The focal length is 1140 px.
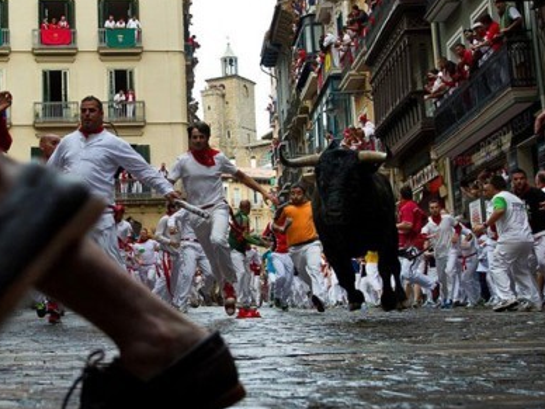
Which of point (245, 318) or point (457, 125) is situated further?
point (457, 125)

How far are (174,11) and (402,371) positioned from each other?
48.8 meters

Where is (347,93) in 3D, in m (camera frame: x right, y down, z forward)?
(3.01, -4.47, 46.20)

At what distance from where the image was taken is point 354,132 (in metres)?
34.1

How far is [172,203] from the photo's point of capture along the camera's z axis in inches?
470

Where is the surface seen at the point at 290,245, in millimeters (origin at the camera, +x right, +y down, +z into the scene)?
(272, 644, 18203)

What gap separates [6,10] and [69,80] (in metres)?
4.29

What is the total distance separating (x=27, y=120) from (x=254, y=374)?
156 feet

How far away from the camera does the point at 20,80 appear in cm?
4990

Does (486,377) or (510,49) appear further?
(510,49)

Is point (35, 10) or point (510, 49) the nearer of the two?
point (510, 49)

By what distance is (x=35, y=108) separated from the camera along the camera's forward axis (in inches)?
1969

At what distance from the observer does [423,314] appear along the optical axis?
13.6m

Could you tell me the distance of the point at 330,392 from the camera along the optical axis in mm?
3000

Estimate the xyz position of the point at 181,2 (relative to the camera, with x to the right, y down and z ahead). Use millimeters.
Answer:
(-4148, -9290, 51971)

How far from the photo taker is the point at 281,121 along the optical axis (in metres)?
77.9

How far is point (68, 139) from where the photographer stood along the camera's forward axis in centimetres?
1197

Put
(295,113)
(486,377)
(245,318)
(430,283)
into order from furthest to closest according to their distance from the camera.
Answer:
(295,113)
(430,283)
(245,318)
(486,377)

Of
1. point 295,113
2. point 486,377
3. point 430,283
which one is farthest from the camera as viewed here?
point 295,113

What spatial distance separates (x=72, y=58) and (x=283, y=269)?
3057cm

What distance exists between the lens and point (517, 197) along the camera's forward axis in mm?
15592

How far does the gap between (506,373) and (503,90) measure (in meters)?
20.4

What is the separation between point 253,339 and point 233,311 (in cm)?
701
